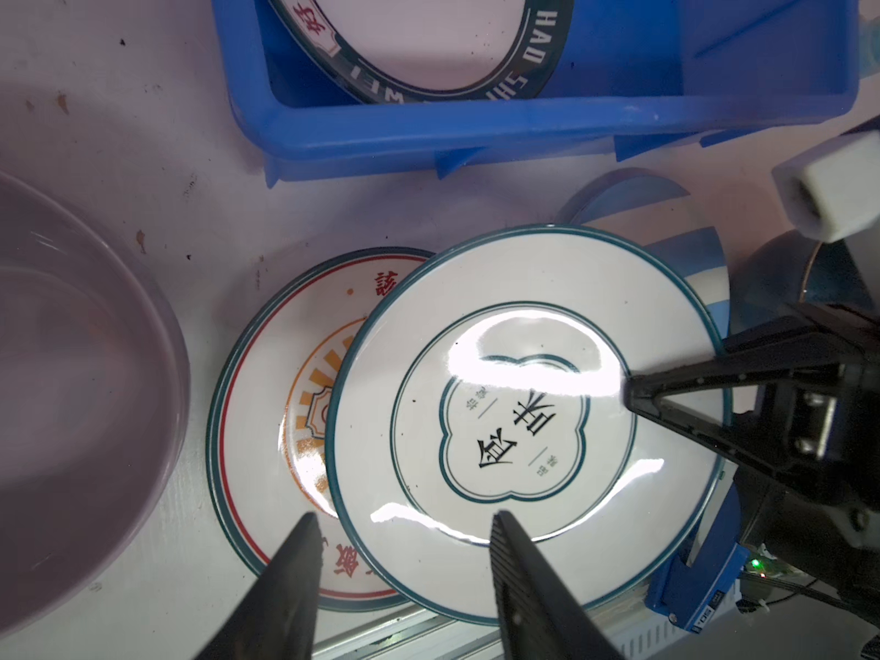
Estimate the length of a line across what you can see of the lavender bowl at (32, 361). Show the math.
Physical span ≈ 13.4 cm
Edge pixels: (32, 189), (32, 619)
Span in pixels = 619 - 189 = 430 px
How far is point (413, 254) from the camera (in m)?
0.213
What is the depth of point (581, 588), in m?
0.203
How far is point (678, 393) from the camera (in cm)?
18.1
